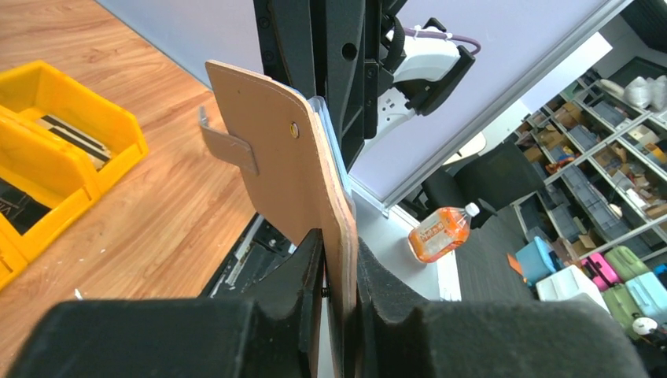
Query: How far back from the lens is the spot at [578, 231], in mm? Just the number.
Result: 3908
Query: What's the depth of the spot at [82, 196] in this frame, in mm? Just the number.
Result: 433
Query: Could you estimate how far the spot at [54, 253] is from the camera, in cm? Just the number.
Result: 41.0
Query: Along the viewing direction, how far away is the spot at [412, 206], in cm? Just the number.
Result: 270.9
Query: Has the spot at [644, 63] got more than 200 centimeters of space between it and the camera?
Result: yes
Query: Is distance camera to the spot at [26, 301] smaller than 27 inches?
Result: yes
